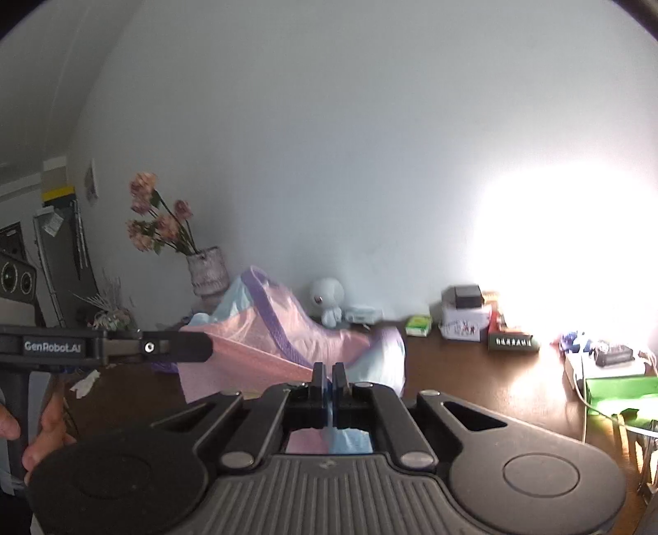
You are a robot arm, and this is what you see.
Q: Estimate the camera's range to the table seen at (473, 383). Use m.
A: Close to 0.449 m.
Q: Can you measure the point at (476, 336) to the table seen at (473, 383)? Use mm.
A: Looks like 151 mm.
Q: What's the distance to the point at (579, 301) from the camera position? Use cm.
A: Close to 48.2 cm.
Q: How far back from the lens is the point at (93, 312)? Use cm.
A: I'd estimate 228.4 cm.
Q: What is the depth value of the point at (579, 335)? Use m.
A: Around 0.409 m.
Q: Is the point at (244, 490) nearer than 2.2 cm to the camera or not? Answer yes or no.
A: No.
